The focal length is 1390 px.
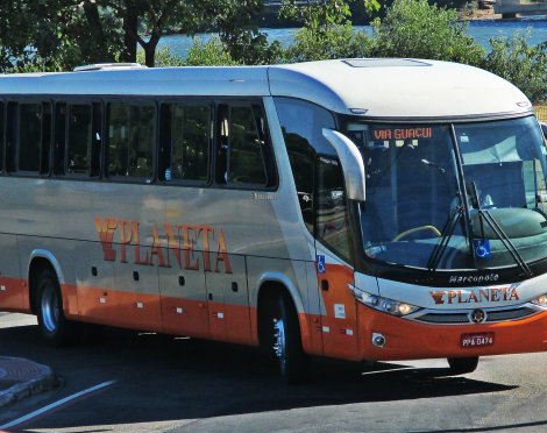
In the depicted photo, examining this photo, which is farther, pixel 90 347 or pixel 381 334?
pixel 90 347

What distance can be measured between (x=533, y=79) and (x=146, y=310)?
4468 cm

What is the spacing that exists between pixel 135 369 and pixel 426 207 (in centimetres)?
468

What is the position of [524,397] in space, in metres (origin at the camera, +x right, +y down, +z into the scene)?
(2.29, 1.65, 12.72)

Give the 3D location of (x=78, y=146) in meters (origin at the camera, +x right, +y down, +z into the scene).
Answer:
(-2.49, -0.90, 17.76)

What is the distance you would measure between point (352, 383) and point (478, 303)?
1.90 metres

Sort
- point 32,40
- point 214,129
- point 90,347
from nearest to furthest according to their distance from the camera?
point 214,129 < point 90,347 < point 32,40

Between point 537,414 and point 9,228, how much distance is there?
9.47 metres

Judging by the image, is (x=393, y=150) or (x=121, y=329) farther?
(x=121, y=329)

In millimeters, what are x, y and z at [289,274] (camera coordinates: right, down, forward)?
(160, 585, 14146)

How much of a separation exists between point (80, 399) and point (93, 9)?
12.6 m

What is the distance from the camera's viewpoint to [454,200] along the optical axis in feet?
43.0

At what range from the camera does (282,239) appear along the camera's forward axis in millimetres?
14218

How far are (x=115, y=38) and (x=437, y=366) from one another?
1292 centimetres

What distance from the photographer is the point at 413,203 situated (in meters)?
13.1

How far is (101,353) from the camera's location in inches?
706

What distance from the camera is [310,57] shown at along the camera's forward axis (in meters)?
59.2

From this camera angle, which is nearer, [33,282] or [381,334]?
[381,334]

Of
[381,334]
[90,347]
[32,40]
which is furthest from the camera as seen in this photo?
[32,40]

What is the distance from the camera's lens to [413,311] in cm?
1288

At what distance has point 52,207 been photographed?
59.3 feet

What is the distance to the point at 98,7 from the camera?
84.0 ft

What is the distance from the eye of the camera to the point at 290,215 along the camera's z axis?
1408cm
